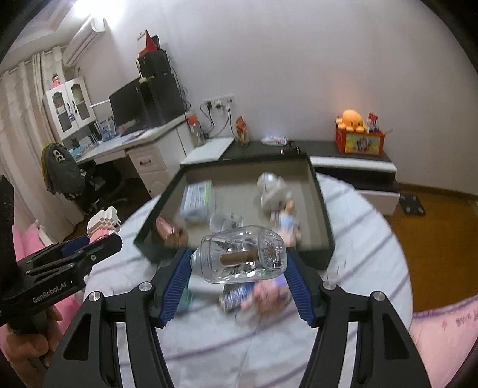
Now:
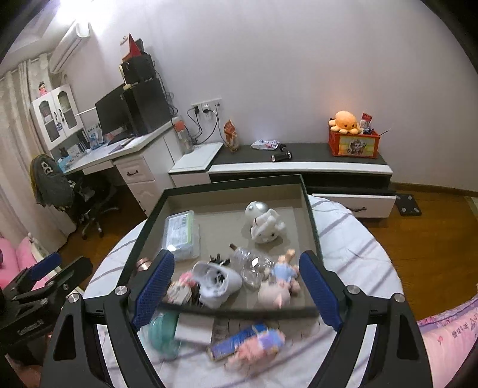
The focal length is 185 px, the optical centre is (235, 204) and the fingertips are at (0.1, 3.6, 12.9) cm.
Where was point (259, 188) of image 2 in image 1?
[269, 164]
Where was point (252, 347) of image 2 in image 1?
[265, 285]
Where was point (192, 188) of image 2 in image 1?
[209, 164]
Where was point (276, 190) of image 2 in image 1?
[285, 166]
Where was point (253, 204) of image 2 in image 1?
[264, 175]
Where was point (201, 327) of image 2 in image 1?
[214, 279]
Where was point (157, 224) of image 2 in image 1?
[175, 193]
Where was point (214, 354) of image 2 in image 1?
[226, 303]
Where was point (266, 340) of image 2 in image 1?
[279, 278]
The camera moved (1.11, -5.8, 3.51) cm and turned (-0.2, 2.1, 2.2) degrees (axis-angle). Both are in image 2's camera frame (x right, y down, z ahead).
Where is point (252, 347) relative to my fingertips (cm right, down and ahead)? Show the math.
In image 1: (265, 285)
Lens distortion: too large to triangulate
Depth: about 13.8 cm
Right of the camera: about 1.6 cm
Down from the camera: about 13.8 cm
Offset = (right, down, depth) - fingertips = (1.6, 13.8, 13.8) - (0.1, 3.6, 12.9) = (1.5, 10.2, 0.9) cm
Between the fingers? no
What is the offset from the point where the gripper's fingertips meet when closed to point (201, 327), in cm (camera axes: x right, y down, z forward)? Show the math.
In image 1: (214, 279)
Lens distortion: too large to triangulate
Depth: about 18.7 cm
Right of the camera: about -4.2 cm
Down from the camera: about 15.1 cm
Offset = (right, down, depth) - fingertips = (-4.2, 15.1, 18.7) - (0.1, 3.6, 12.9) = (-4.3, 11.5, 5.8) cm
Between the fingers? no
